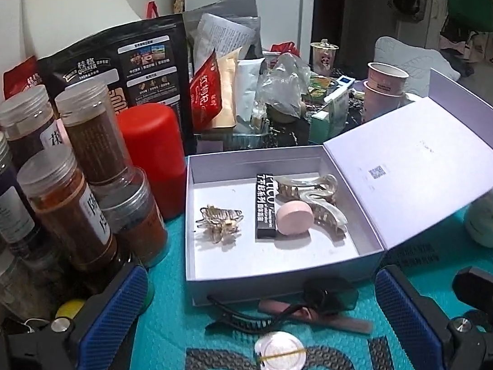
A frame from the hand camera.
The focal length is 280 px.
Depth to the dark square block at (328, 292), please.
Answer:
26 cm, roughly.
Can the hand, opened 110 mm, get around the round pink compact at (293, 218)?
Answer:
yes
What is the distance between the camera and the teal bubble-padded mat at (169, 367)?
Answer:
It's 23 cm away.
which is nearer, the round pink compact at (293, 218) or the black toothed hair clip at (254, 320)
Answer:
The black toothed hair clip is in front.
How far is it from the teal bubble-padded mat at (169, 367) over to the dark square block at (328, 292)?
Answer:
I get 18 cm.
